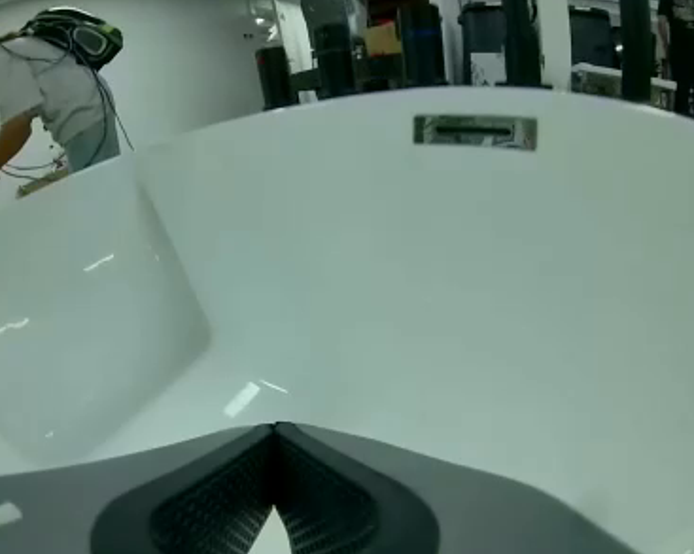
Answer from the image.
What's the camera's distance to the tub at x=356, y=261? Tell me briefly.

0.376 meters, roughly.

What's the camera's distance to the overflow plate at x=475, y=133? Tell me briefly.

0.245 meters, roughly.

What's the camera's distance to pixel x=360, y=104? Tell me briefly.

0.281 meters, roughly.

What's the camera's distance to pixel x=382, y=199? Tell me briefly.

0.320 meters, roughly.

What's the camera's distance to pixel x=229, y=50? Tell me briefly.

3.228 meters, roughly.

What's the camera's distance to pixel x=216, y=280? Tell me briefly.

0.556 meters, roughly.

